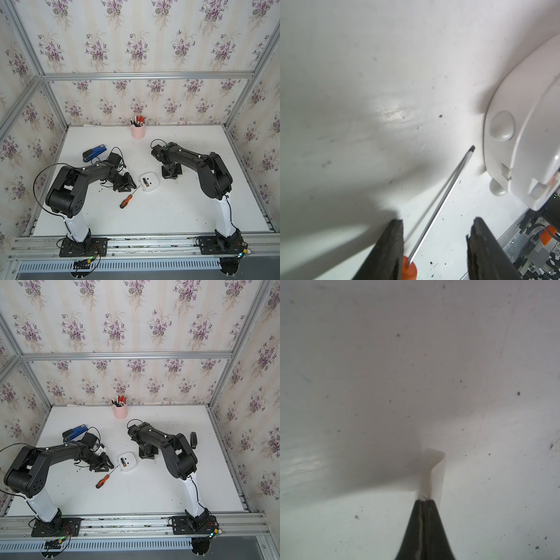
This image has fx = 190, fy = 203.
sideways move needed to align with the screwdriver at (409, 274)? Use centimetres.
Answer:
Left 1.5 cm
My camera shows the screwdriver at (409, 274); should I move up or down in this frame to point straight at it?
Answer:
Down
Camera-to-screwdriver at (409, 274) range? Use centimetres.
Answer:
10.5 cm
